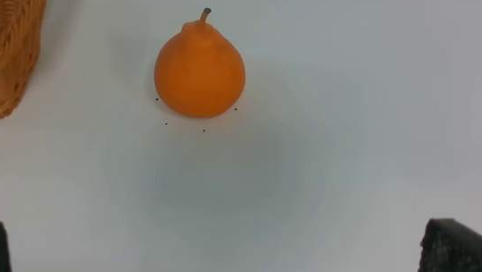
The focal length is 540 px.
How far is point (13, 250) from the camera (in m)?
0.42
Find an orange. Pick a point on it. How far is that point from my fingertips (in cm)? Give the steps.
Where the fingertips would meet: pixel (209, 255), depth ~ 12.0 cm
Orange: pixel (201, 71), depth ~ 46.4 cm
Forward = object depth - fingertip depth = 46.4 - 12.0 = 34.4 cm
Right of the fingertips ~ 0.0 cm
Down from the fingertips ~ -7.1 cm
Straight-line distance = sqrt(forward**2 + right**2 + down**2) = sqrt(34.4**2 + 0.0**2 + (-7.1)**2) = 35.1 cm
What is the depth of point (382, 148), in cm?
47.3
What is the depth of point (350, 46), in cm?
55.9
